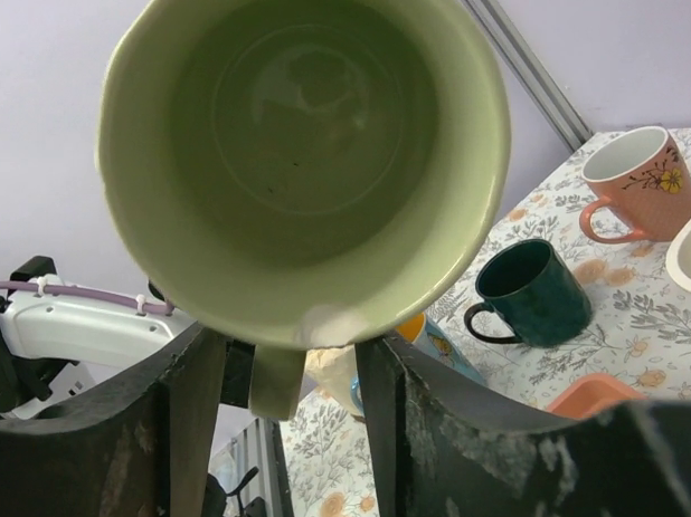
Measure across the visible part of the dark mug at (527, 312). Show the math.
True size ≈ 10.8 cm
Endpoints: (491, 259), (550, 345)
Apparent size = √((550 - 491)² + (345 - 259)²) = 104 px
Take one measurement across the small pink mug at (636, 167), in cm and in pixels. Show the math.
True size ≈ 11.4 cm
Endpoints: (635, 129), (640, 238)
Apparent size = √((640 - 635)² + (238 - 129)²) = 109 px
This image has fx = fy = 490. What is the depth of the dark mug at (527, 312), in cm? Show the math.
Depth = focal length · true size / apparent size = 490 · 10.8 / 104 = 50.9 cm
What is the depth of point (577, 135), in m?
0.800
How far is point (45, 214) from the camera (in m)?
0.756
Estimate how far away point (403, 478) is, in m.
0.088
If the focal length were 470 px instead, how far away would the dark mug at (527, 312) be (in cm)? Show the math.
Depth = focal length · true size / apparent size = 470 · 10.8 / 104 = 48.8 cm
